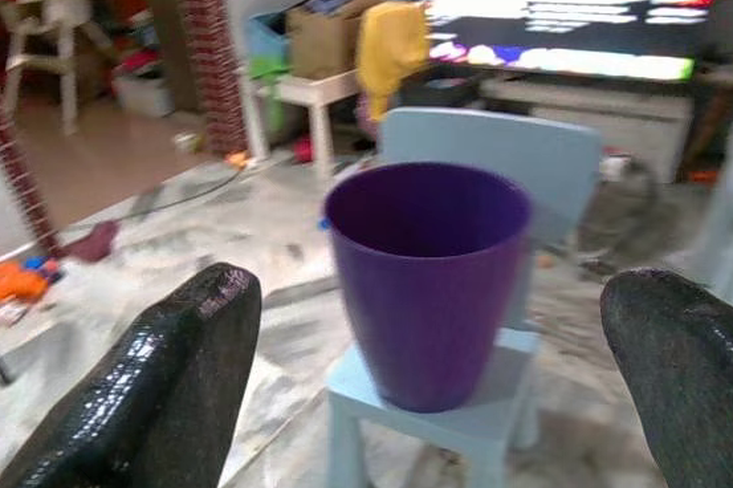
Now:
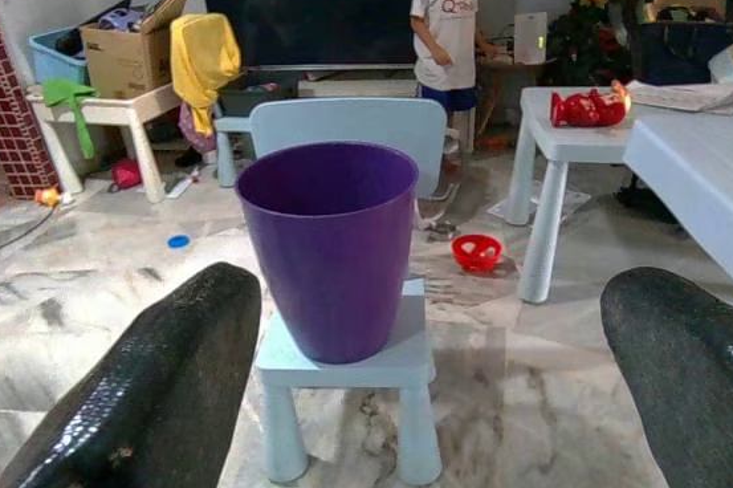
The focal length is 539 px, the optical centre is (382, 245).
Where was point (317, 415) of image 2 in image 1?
[394, 443]
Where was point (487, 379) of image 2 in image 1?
[597, 466]
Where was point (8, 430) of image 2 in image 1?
hidden
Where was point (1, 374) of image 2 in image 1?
hidden
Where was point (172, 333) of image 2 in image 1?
on the gripper
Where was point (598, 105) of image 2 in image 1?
out of view
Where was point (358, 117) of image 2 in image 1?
[494, 137]
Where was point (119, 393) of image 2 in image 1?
on the gripper
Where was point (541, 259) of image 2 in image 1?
hidden
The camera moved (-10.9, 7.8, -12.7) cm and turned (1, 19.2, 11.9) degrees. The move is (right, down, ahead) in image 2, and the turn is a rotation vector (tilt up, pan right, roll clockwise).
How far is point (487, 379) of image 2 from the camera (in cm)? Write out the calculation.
Same point in image 1: (597, 466)
Lens distortion: small
Corrected for the turn = (597, 466) rotated by (-1, -19.2, -11.9) degrees = (446, 431)
Parallax in y = 431 - 379 = 52 px
Pixels from centre = 431 - 245 = 186 px
Depth = (focal length * move down - pixels from centre * move ahead) / parallax = (539 * 7.8 - 186 * (-12.7)) / 52 = (4204.2 - (-2362.2)) / 52 = 6566.4 / 52 = 126.3 cm
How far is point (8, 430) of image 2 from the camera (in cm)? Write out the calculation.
Same point in image 1: hidden, so can't triangulate
Estimated depth ≈ 122.6 cm
